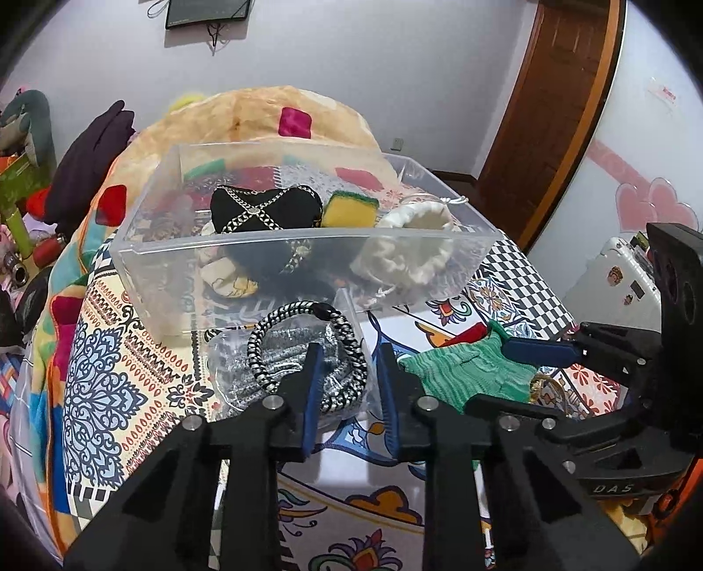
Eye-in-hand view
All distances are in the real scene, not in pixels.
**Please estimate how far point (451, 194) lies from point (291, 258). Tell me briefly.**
roughly 17.2 cm

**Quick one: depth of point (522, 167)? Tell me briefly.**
Roughly 157.5 cm.

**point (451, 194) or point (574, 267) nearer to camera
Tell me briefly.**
Point (451, 194), by the look of it.

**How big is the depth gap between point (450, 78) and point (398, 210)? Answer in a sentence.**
I'd say 112.9 cm.

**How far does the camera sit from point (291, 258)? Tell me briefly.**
About 13.3 cm from the camera.

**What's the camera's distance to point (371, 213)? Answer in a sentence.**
Point (371, 213) sits about 19.3 cm away.

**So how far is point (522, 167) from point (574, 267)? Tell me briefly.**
roughly 105.3 cm

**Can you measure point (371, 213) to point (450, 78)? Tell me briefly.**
Estimated: 184.4 cm.

